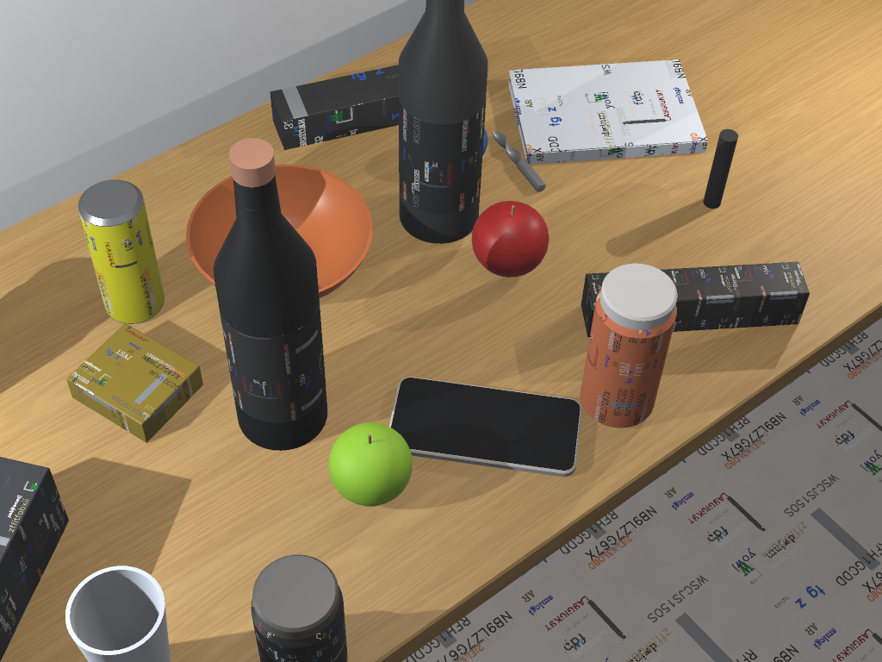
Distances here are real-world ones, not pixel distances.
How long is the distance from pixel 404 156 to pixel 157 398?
306 millimetres

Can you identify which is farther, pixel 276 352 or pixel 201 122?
pixel 201 122

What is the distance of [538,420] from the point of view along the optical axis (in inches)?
44.50

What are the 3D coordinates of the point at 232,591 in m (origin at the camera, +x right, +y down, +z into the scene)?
(-0.160, 0.200, 1.034)

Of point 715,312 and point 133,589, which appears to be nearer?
point 133,589

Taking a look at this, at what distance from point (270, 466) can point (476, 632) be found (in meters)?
0.730

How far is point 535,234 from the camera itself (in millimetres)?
1199

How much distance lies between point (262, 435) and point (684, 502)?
0.932m

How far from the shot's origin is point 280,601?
906 millimetres

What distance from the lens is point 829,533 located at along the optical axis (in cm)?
185.7

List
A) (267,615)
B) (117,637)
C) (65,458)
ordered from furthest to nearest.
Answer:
(65,458) > (117,637) > (267,615)

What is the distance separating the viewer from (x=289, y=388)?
3.451 feet

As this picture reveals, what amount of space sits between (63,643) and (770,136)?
83.3 cm

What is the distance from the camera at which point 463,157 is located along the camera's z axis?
118.5 centimetres

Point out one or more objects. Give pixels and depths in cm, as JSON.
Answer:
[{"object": "can", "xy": [121, 250], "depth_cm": 111.7}]

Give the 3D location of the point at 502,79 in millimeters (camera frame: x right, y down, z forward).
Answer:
(65, -263, 1412)

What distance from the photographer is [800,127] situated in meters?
1.376

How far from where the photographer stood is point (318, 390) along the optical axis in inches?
42.71
